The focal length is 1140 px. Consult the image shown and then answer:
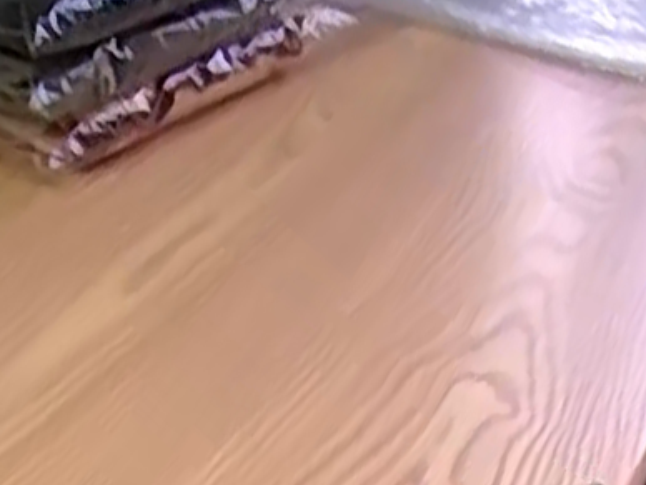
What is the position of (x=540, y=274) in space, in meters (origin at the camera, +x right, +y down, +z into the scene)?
(0.117, 0.017, 0.609)

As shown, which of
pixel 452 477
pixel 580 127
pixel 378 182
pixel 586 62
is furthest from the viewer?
pixel 586 62

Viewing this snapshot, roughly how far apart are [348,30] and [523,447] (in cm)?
41.9

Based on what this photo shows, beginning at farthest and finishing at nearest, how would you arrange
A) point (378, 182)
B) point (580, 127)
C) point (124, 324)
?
1. point (580, 127)
2. point (378, 182)
3. point (124, 324)

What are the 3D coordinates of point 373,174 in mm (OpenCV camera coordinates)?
(31, -41, 689)

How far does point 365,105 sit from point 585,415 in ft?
1.002

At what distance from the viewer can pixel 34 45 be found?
613 mm

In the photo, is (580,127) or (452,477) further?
(580,127)

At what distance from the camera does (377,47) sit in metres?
0.822

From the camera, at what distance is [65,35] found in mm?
616

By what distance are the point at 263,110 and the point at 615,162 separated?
24.0cm

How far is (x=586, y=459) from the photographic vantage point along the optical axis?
1.667 feet

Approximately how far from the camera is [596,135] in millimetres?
769

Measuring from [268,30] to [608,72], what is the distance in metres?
0.264

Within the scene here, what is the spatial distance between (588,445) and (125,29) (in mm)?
357

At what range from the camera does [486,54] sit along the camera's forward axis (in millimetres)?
849

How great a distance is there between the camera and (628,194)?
761mm

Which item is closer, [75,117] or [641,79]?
[75,117]

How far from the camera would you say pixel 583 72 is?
850mm

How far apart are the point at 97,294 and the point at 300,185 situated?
156mm

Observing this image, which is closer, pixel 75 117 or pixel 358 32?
pixel 75 117

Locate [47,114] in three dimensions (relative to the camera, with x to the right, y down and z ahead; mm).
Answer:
(-151, -70, 640)

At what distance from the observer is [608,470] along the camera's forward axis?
504 millimetres
